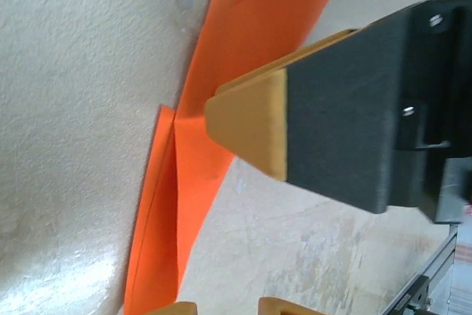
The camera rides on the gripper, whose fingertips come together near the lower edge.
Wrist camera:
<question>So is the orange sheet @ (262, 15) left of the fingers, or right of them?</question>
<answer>Right.</answer>
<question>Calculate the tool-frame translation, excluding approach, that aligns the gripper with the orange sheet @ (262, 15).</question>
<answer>Right 1.7cm, up 7.3cm.</answer>
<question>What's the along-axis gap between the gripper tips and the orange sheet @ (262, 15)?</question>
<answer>About 11.3cm.</answer>
